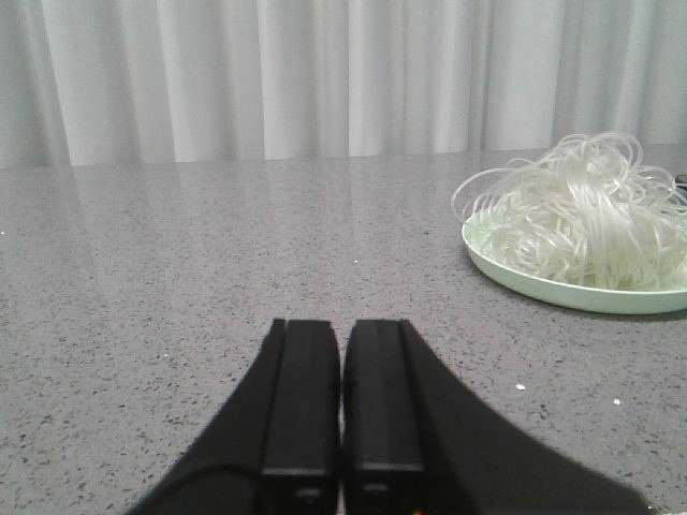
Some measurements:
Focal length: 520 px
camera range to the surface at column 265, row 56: 73 centimeters.
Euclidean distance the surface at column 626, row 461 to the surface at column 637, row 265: 15 centimeters.
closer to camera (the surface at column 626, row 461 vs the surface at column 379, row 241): The surface at column 626, row 461.
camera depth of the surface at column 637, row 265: 33 centimeters.
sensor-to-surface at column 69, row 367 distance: 29 centimeters.
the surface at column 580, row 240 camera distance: 33 centimeters.
